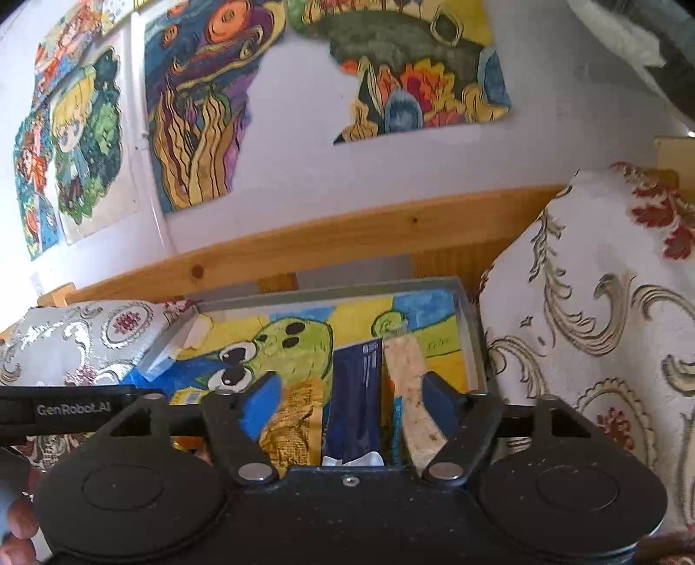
Please tell me whether the point at [339, 373] or the point at [362, 452] is farther from the camera. Reply in plain English.
=> That would be the point at [339, 373].
Which of the point at [120, 194] and the point at [196, 421] is at the front, depth-wise? Reply in plain English.
=> The point at [196, 421], it seems.
So how far is the point at [339, 373] from the point at [259, 89]? Reply in plain English.
=> My estimate is 37.6 cm.
How far back from the lens is the point at [247, 292]? Reply in plain English.
=> That's 40.0 cm.
Please tell me whether the point at [128, 520] or the point at [259, 89] is farther from the camera. Reply in plain English.
=> The point at [259, 89] sits farther back.
I want to know how far the point at [247, 292] is from the point at [128, 520]. Reply in plain English.
=> Approximately 38.1 cm.
